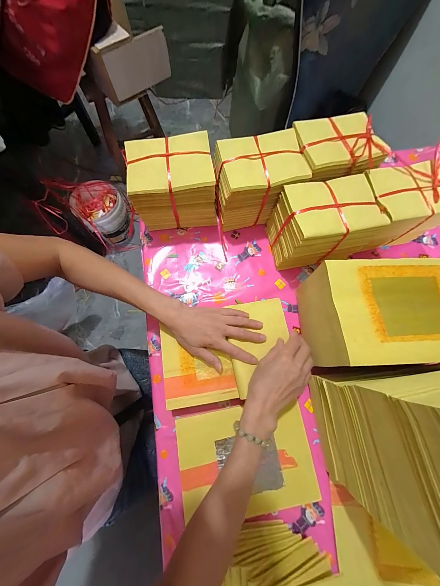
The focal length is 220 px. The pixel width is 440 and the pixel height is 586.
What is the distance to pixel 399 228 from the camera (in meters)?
0.41

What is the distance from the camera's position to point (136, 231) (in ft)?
4.26

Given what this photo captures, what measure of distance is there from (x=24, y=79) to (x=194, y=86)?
1.15m

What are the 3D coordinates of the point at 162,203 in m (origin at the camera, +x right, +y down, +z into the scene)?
(-0.114, -0.180, 0.417)

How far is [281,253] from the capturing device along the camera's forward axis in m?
0.46

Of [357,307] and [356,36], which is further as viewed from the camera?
[356,36]

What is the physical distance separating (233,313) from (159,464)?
0.972ft

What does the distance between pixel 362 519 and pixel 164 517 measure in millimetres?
339

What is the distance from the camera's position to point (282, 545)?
0.33 meters

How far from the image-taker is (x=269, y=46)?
0.83 metres

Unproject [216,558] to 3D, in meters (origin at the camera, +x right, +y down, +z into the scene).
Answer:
(-0.004, 0.286, 0.242)

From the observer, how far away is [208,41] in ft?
4.22

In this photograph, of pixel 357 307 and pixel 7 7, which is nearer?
pixel 357 307

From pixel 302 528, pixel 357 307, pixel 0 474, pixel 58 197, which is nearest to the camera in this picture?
pixel 0 474

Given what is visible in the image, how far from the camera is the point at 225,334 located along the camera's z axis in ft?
1.25

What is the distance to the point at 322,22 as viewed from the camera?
66.9cm

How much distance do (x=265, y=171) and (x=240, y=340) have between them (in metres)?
0.34

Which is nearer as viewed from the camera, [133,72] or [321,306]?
[321,306]

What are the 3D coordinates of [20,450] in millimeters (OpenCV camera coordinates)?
(-181, 142, 198)

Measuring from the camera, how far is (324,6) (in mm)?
636

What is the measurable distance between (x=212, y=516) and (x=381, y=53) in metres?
1.39

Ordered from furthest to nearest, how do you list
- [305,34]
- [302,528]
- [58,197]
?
[58,197] > [305,34] > [302,528]

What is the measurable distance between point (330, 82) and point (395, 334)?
104.7cm
